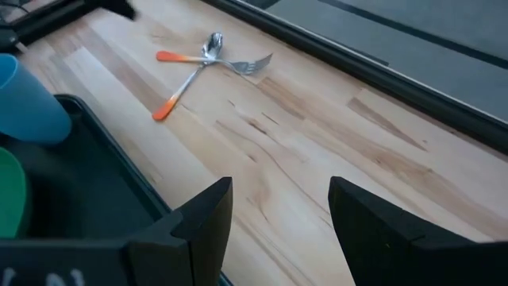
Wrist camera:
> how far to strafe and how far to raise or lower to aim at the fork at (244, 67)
0.031 metres to the left and 0.027 metres up, roughly.
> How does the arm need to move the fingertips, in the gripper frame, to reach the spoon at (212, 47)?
Head 0.082 metres to the left, 0.056 metres up and 0.341 metres forward.
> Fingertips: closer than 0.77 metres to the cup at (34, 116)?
Yep.
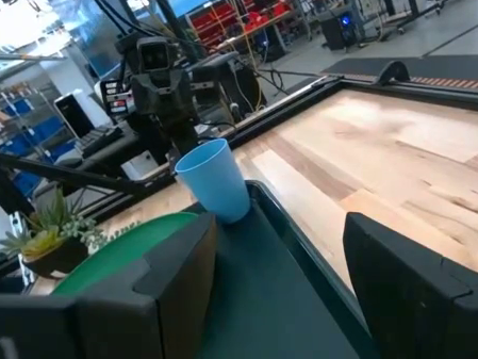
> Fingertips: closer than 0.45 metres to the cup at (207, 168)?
Yep.
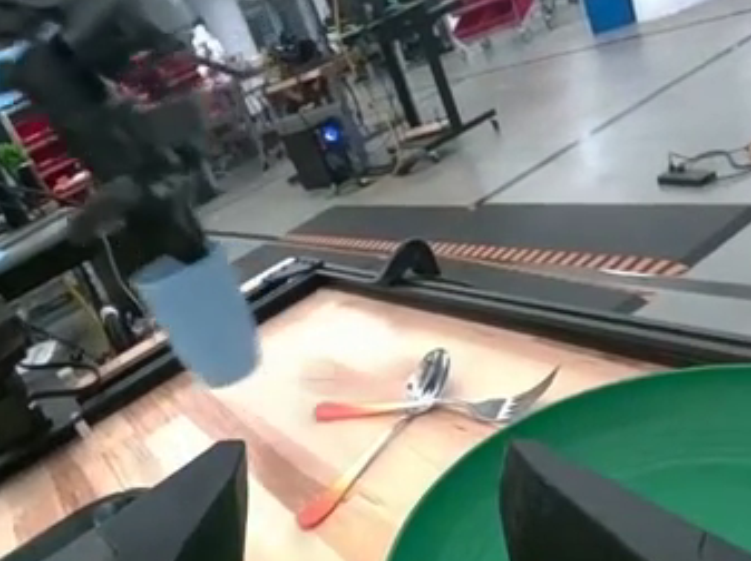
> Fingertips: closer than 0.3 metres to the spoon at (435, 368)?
Nope.
